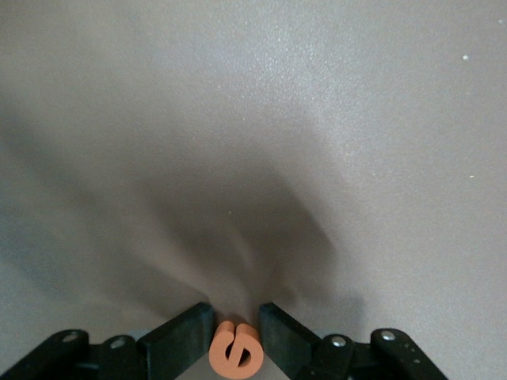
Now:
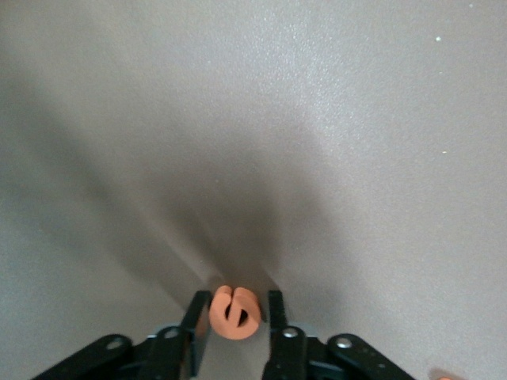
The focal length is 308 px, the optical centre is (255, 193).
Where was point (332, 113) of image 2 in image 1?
[351, 138]
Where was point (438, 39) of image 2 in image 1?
[465, 57]
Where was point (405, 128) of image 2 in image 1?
[429, 152]
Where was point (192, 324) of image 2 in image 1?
on the gripper
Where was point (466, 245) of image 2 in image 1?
[496, 273]
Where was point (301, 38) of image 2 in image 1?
[317, 59]
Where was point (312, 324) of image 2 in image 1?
hidden
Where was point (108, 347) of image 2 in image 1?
on the gripper
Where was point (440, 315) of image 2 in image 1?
[468, 347]
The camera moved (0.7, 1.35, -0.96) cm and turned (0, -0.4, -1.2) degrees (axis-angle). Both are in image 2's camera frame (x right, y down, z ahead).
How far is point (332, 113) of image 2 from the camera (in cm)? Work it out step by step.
Same point in image 1: (351, 138)
Lens distortion: small
With the camera's turn undone = (351, 138) rotated by (0, 0.4, 1.2) degrees = (354, 140)
Parallax in y = 140 − 113 = 27 px
Pixels from centre = 140 − 193 = -53 px
Depth = (focal length × move down − pixels from centre × move ahead) ÷ parallax = (308 × 1.35 − (-53) × (-0.96)) ÷ 27 = (415.8 − 50.88) ÷ 27 = 364.92 ÷ 27 = 13.5 cm
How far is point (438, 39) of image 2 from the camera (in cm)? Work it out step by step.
Same point in image 1: (465, 57)
Lens distortion: small
With the camera's turn undone = (465, 57) rotated by (0, 0.4, 1.2) degrees = (471, 61)
Parallax in x = 471 − 438 = 33 px
Pixels from centre = 471 − 255 = 216 px
Depth = (focal length × move right − pixels from centre × move ahead) ÷ parallax = (308 × 0.7 − 216 × (-0.96)) ÷ 33 = (215.6 − (-207.36)) ÷ 33 = 422.96 ÷ 33 = 12.8 cm
